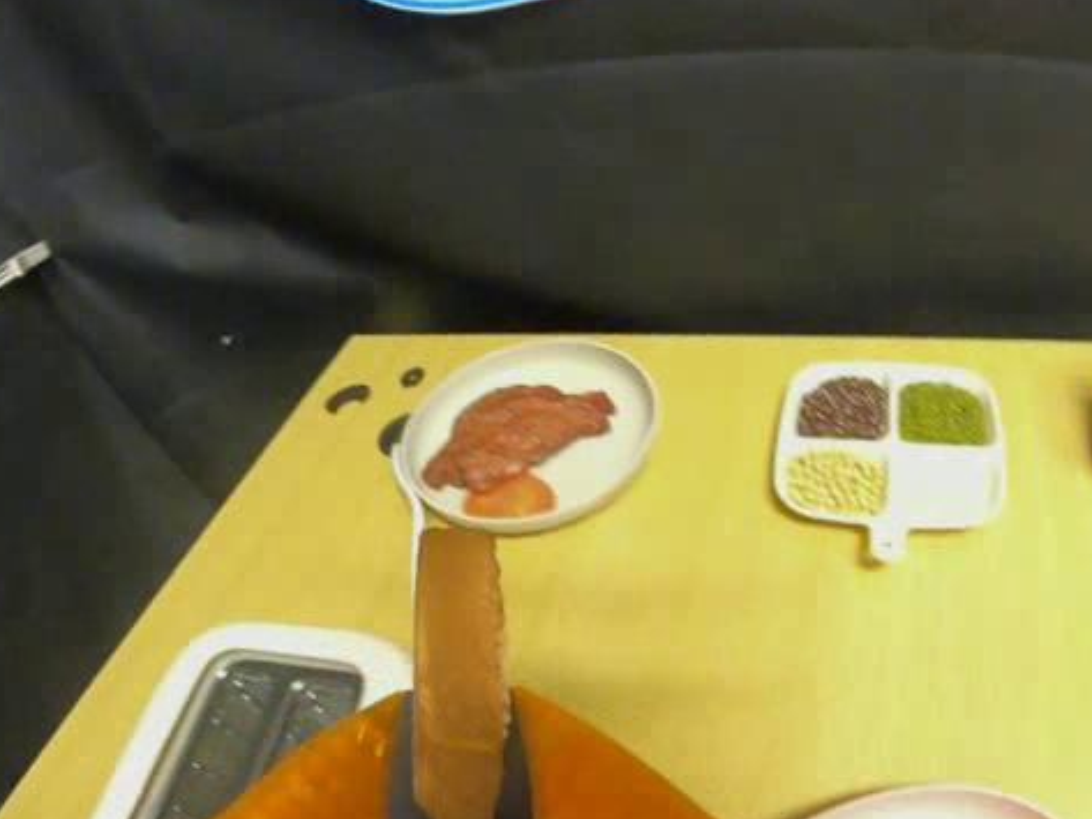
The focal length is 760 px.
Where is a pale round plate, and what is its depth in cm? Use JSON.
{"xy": [576, 365], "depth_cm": 63.5}
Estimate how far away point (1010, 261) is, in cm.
50.8
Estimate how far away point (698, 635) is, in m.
0.411
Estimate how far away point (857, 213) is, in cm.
53.8
